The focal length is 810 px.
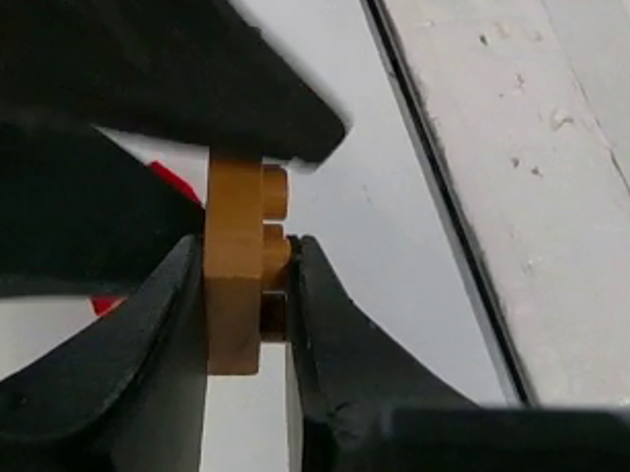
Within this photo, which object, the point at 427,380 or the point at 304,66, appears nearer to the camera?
the point at 427,380

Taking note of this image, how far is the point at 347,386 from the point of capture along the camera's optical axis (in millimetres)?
82

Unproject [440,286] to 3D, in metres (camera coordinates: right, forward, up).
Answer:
(0.064, 0.418, -0.025)

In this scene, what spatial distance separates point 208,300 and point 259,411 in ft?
0.909

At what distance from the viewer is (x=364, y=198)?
0.432 metres

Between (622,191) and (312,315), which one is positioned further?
(622,191)

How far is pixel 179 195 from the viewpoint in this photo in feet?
0.586

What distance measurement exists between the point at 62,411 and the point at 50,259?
0.297ft

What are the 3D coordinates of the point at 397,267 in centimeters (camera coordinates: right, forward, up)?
(4.2, 42.1, -1.6)

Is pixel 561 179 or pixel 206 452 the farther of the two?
pixel 561 179

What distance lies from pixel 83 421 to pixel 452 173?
0.380 meters

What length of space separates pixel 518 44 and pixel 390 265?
0.153 meters

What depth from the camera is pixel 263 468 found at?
38.8 centimetres

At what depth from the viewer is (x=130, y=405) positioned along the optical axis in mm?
75

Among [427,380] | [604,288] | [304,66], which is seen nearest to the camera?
[427,380]

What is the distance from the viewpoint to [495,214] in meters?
0.426

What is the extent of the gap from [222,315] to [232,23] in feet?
0.160

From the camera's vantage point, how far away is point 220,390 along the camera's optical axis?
0.398 metres

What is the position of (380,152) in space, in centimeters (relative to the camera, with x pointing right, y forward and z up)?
(3.6, 44.0, 4.6)

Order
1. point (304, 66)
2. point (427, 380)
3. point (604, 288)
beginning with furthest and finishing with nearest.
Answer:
1. point (304, 66)
2. point (604, 288)
3. point (427, 380)

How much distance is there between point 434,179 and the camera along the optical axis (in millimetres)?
437

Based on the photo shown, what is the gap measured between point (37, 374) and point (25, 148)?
97mm

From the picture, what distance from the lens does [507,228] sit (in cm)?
42.4
